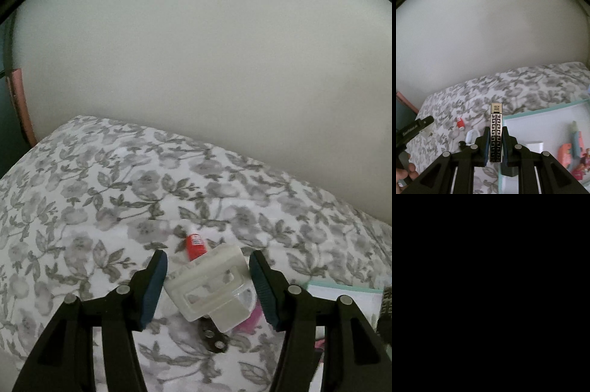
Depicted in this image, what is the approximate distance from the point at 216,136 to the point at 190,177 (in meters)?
0.173

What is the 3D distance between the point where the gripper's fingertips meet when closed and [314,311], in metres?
0.085

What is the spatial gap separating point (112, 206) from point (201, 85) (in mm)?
356

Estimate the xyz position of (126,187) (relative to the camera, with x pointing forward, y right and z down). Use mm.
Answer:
(365, -145, -20)

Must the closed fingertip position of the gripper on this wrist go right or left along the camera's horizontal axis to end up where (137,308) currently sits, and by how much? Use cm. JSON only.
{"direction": "left", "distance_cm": 3.3}

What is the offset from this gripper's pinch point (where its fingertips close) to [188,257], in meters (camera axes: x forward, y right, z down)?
(0.143, -0.018, 0.051)

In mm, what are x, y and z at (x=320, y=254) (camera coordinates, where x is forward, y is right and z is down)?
(286, 238, 110)

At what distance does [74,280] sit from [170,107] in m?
0.480

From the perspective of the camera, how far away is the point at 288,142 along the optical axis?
0.417 meters

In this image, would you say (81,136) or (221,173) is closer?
(221,173)

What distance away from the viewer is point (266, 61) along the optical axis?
0.316 m

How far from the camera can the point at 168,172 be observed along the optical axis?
399mm

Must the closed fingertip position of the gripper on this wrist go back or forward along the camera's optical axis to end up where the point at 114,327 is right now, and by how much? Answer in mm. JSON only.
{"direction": "back", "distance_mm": 76}

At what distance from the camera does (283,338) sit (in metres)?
0.192

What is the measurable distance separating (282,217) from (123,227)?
30.0 centimetres

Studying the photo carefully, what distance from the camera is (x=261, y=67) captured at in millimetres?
330

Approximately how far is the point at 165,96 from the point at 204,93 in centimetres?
12.0

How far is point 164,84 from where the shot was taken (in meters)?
0.445

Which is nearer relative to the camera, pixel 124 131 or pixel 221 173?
pixel 221 173

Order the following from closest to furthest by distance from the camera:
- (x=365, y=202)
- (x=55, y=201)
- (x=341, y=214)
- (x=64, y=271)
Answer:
(x=64, y=271)
(x=55, y=201)
(x=341, y=214)
(x=365, y=202)

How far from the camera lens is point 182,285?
0.321 ft

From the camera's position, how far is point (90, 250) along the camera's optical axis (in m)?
0.266

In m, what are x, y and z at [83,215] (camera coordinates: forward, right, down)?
(0.311, -0.220, 0.034)

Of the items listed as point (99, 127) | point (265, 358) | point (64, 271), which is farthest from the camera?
point (99, 127)

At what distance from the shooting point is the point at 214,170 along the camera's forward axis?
41.3 cm

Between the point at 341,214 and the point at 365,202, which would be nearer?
the point at 341,214

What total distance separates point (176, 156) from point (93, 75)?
479mm
